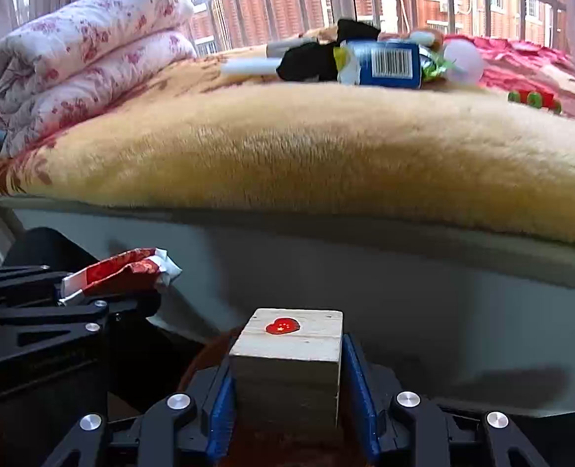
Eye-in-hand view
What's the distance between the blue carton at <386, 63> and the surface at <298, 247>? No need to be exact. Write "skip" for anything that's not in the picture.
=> 20 cm
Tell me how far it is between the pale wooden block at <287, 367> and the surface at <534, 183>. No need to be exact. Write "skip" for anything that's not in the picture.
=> 16 cm
